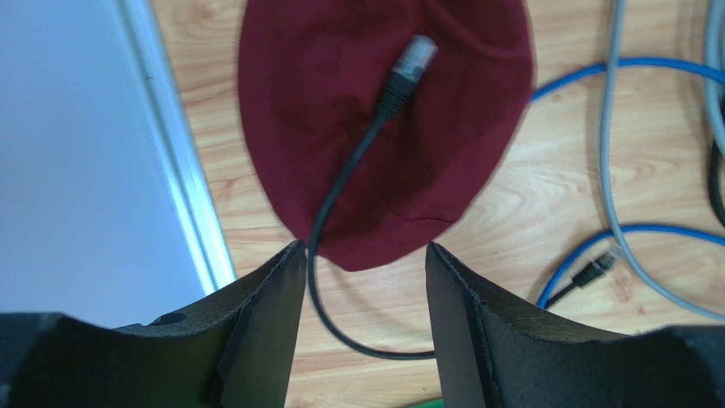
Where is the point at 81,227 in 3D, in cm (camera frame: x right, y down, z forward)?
(-23.5, 1.6, 29.9)

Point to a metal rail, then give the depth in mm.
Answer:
[175, 162], 280 mm

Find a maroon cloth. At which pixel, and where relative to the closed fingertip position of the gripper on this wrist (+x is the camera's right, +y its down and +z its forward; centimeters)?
[357, 127], offset (-0.5, -6.6, 6.9)

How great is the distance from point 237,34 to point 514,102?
0.19 metres

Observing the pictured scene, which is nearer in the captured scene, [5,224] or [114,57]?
[114,57]

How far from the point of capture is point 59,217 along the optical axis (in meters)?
0.30

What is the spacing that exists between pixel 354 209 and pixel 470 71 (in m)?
0.12

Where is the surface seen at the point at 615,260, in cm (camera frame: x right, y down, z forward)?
(20.6, 4.4, 30.2)

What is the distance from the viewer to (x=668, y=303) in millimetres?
314

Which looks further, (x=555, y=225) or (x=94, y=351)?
(x=555, y=225)

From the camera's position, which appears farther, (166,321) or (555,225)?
(555,225)

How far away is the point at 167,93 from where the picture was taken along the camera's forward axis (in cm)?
26.4

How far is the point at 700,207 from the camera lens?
288mm

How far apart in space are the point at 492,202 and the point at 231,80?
0.706 ft

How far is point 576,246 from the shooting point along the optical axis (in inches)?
11.78

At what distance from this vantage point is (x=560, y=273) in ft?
0.99

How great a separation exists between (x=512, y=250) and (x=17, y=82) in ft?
1.30

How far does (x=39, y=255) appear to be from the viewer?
30.7cm

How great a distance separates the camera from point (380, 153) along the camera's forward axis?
22.9cm
